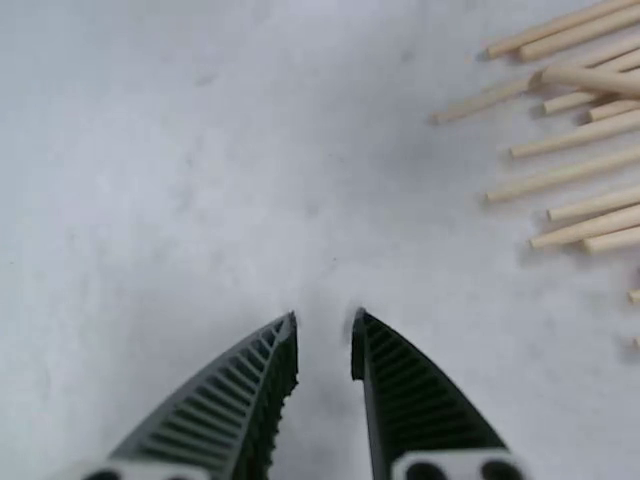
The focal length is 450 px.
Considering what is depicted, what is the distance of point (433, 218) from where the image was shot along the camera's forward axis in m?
0.170

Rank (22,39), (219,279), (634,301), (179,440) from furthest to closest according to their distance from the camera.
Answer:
1. (22,39)
2. (219,279)
3. (634,301)
4. (179,440)

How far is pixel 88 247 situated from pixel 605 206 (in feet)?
0.708

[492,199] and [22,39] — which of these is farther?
[22,39]

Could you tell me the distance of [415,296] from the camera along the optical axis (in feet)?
0.545

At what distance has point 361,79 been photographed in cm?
19.1

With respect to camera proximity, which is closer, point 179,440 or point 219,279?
point 179,440

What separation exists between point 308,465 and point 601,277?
4.73 inches

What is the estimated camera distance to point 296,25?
0.207 meters

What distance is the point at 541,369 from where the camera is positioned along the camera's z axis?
0.489ft

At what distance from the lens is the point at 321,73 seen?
19.8 centimetres

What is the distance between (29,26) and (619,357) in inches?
13.12

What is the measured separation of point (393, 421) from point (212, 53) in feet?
0.633

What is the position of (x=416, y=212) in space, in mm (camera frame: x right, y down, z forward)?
(37, -12, 172)

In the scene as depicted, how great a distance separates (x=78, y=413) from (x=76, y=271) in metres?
0.064

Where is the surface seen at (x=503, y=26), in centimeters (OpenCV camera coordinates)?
(7.1, -8.4, 17.6)

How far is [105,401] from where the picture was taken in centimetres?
19.6

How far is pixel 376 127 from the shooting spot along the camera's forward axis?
0.185m

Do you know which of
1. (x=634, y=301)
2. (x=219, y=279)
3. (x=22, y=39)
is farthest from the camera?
(x=22, y=39)

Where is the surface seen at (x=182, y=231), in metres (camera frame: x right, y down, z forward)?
(-0.062, -0.005, 0.203)

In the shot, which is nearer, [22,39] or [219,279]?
[219,279]

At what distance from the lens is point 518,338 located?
0.153 meters

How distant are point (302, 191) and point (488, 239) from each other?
0.248 ft
